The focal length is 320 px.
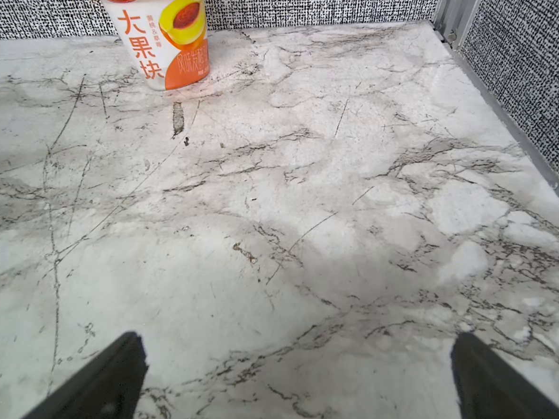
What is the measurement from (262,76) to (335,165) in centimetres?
13.3

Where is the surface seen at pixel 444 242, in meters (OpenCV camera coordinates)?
(0.109, 0.020, 0.206)

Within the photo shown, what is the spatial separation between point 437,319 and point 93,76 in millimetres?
361

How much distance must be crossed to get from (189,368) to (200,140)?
0.158 meters

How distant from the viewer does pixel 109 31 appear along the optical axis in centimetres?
36.6

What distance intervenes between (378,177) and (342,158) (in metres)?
0.032

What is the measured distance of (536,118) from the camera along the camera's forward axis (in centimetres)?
30.7

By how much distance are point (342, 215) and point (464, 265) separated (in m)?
0.081

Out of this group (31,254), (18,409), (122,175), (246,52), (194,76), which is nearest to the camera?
(18,409)

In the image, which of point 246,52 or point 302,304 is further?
point 246,52

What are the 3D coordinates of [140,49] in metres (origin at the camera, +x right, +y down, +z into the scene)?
(-0.117, -0.127, 0.265)

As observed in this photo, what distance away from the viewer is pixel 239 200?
9.03 inches

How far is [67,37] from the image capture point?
0.371 metres

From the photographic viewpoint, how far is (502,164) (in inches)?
9.50

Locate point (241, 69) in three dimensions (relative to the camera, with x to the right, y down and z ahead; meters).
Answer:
(-0.039, -0.138, 0.324)

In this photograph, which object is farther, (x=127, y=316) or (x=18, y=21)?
(x=18, y=21)

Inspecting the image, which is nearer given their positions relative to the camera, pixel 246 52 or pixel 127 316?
pixel 127 316

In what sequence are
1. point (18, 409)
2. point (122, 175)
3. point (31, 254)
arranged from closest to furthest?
1. point (18, 409)
2. point (31, 254)
3. point (122, 175)

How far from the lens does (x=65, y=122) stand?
0.281m

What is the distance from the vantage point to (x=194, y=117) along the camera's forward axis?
0.921 ft

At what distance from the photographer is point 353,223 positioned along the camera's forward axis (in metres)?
0.216

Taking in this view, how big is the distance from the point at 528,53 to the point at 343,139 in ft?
0.782

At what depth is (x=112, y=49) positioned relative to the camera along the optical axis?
1.163ft
